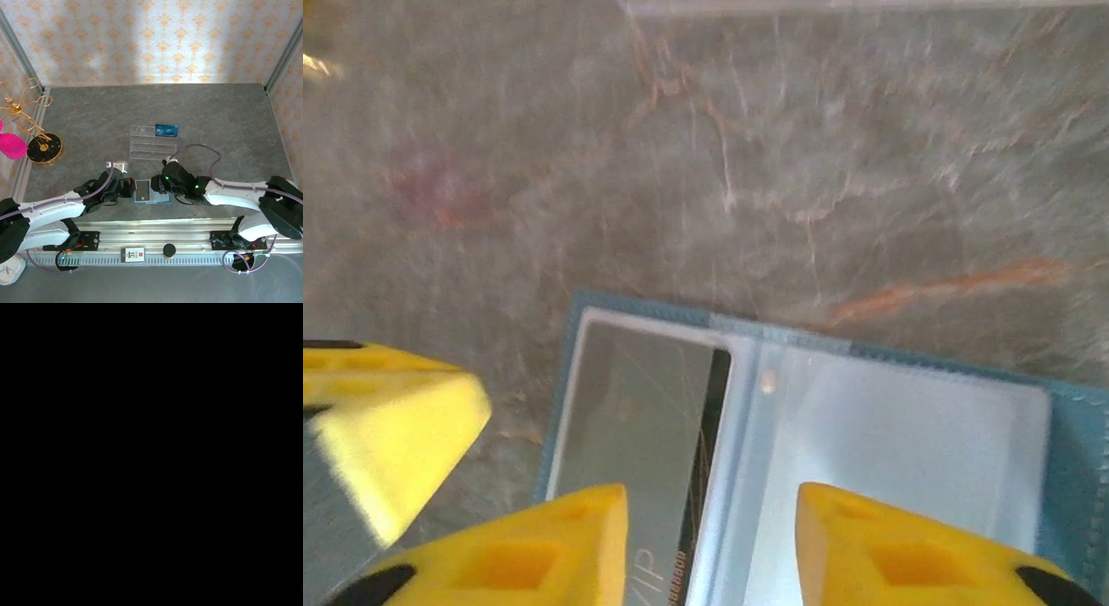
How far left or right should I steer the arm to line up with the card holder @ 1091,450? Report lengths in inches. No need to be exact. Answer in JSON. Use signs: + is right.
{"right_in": 3}
